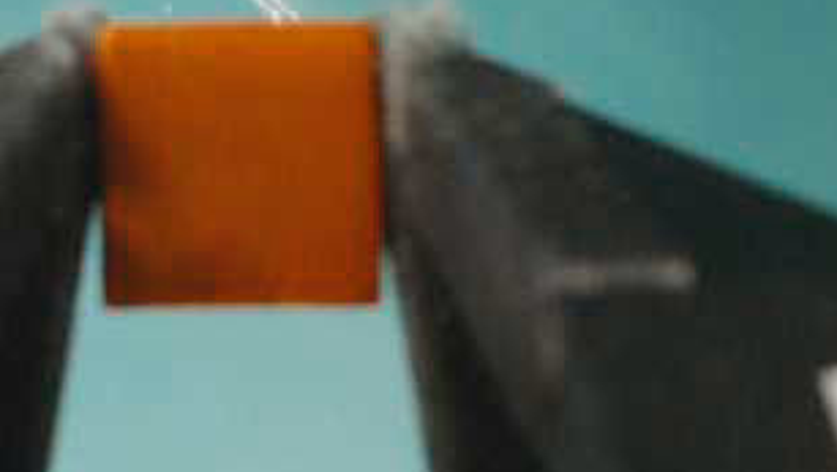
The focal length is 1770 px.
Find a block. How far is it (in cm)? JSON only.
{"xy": [238, 124], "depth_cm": 15.0}
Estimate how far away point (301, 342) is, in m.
0.312
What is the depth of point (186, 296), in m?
0.152
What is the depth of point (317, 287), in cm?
15.1
